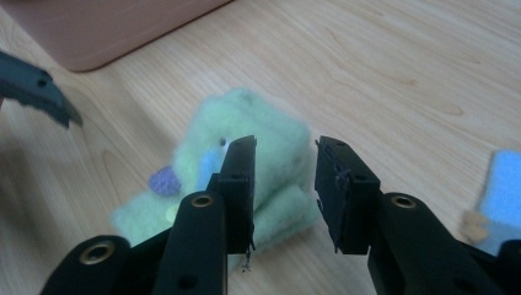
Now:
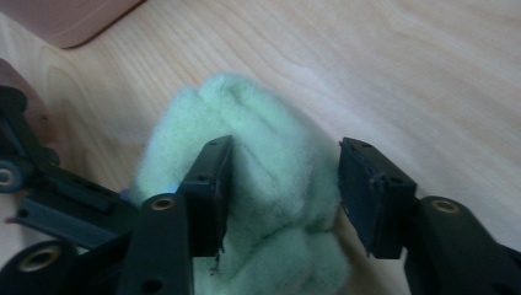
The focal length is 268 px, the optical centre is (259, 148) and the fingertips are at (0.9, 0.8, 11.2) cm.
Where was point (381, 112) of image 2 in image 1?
[330, 127]
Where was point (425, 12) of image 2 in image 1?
[351, 70]
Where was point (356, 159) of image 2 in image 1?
[328, 157]
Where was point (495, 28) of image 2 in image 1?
[388, 83]
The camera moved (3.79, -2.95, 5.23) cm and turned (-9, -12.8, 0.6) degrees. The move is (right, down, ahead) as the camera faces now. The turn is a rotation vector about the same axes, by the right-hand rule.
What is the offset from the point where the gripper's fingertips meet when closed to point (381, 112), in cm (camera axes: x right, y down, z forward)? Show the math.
Match in image 1: (330, 127)
Lens distortion: small
Without the rotation = (330, 127) rotated by (9, 12.8, -0.6) degrees = (402, 78)
Parallax in y = 78 - 112 = -34 px
Pixels from centre = 78 - 148 = -70 px
Depth = (focal length * move down - pixels from centre * move ahead) / parallax = (268 * (-2.95) - (-70) * 5.23) / (-34) = (-790.6 - (-366.1)) / (-34) = -424.5 / (-34) = 12.5 cm
Right of the camera = (x - centre x) * depth / focal length = (381 - 259) * 12.5 / 268 = 5.7 cm
Down from the camera = (y - centre y) * depth / focal length = (112 - 148) * 12.5 / 268 = -1.7 cm
Offset = (right, down, depth) - fingertips = (5.7, -1.7, 12.5) - (0.9, 0.8, 11.2) = (4.8, -2.5, 1.3) cm
Would the fingertips close on that exact spot? no
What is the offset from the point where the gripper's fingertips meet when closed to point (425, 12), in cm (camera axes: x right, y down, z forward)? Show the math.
Match in image 1: (351, 70)
Lens distortion: small
Without the rotation = (351, 70) rotated by (9, 12.8, -0.6) degrees = (433, 8)
Parallax in x = 433 - 425 = 8 px, too small to triangulate
Estimated depth: about 13.9 cm
Right of the camera = (x - centre x) * depth / focal length = (425 - 259) * 13.9 / 268 = 8.6 cm
Down from the camera = (y - centre y) * depth / focal length = (12 - 148) * 13.9 / 268 = -7.1 cm
Offset = (right, down, depth) - fingertips = (8.6, -7.1, 13.9) - (0.9, 0.8, 11.2) = (7.7, -7.9, 2.7) cm
Would the fingertips close on that exact spot? no
